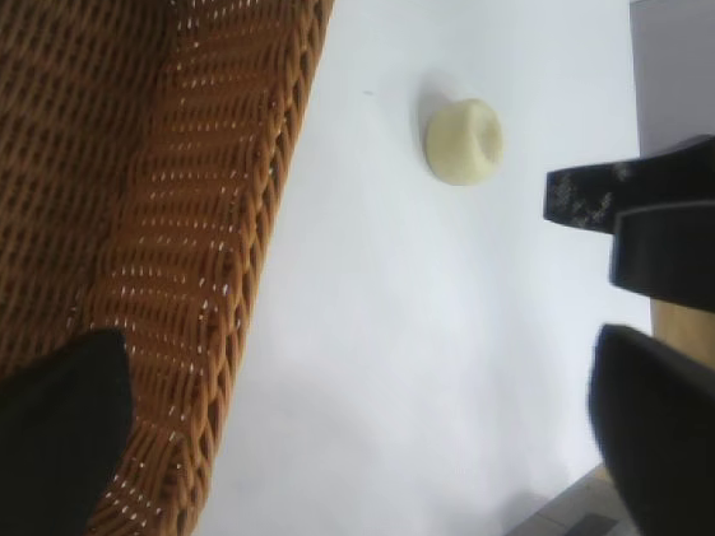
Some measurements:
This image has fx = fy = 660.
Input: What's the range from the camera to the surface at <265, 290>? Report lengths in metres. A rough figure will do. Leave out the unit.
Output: 0.37
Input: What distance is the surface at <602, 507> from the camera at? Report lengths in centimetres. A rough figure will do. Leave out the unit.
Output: 56
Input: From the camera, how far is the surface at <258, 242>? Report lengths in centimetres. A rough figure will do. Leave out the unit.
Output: 25
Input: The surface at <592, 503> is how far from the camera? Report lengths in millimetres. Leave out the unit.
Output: 568
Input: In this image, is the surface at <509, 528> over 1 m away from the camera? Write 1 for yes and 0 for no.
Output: 0
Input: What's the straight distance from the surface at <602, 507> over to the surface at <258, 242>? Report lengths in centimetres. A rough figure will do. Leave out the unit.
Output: 45
